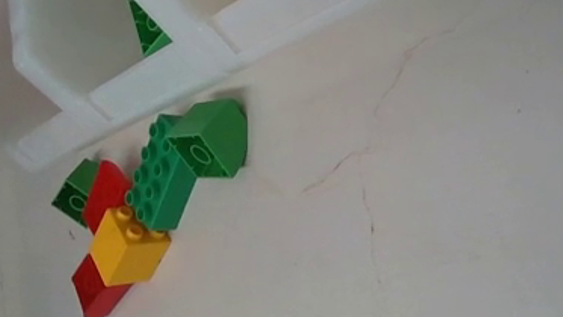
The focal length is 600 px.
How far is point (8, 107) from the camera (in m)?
0.44
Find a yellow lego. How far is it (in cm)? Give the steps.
Location: (127, 249)
Opposite edges: (95, 234), (156, 268)
Apparent size = √((156 − 95)² + (268 − 234)²) = 70 px
Actual size ≈ 4.3 cm
Distance from the camera = focal length × actual size ÷ apparent size = 600 × 4.3 ÷ 70 = 36.9 cm
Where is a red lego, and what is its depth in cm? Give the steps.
Location: (97, 298)
Opposite edges: (72, 277), (114, 306)
Apparent size = √((114 − 72)² + (306 − 277)²) = 51 px
Actual size ≈ 3.6 cm
Distance from the camera = focal length × actual size ÷ apparent size = 600 × 3.6 ÷ 51 = 42.4 cm
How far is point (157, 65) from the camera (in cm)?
29.6
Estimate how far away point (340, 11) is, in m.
0.24
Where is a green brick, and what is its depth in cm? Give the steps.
Location: (210, 136)
Opposite edges: (169, 138), (246, 138)
Apparent size = 246 − 169 = 77 px
Actual size ≈ 4.2 cm
Distance from the camera = focal length × actual size ÷ apparent size = 600 × 4.2 ÷ 77 = 32.7 cm
